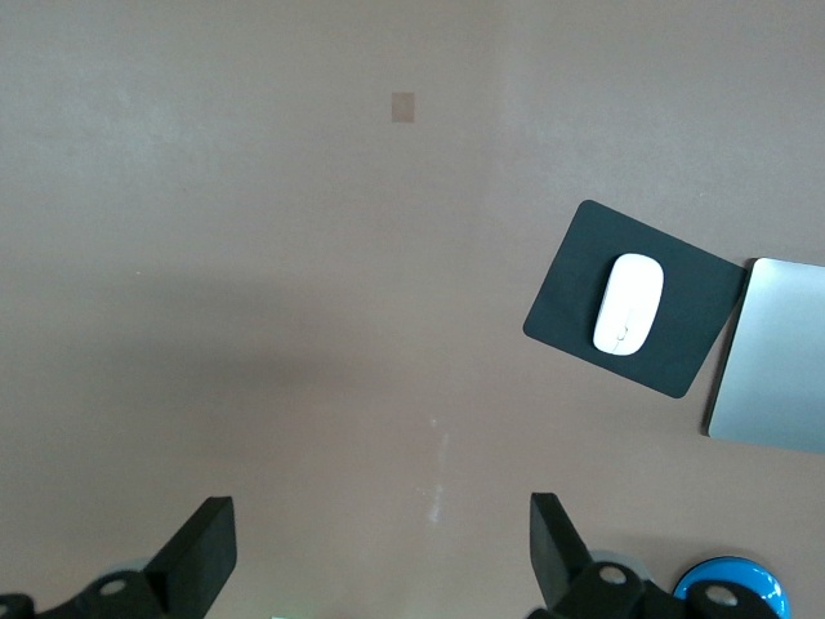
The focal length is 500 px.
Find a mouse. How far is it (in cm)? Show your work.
Position in the image: (628, 302)
Edge pixels: (615, 355), (643, 256)
Size in the image = √((643 − 615)² + (355 − 256)²) = 103 px
Physical size ≈ 11.1 cm
Depth = focal length × physical size ÷ size in the image = 500 × 11.1 ÷ 103 = 53.9 cm
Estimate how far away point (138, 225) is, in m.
0.552
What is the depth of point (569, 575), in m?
0.113
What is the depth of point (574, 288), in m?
0.553
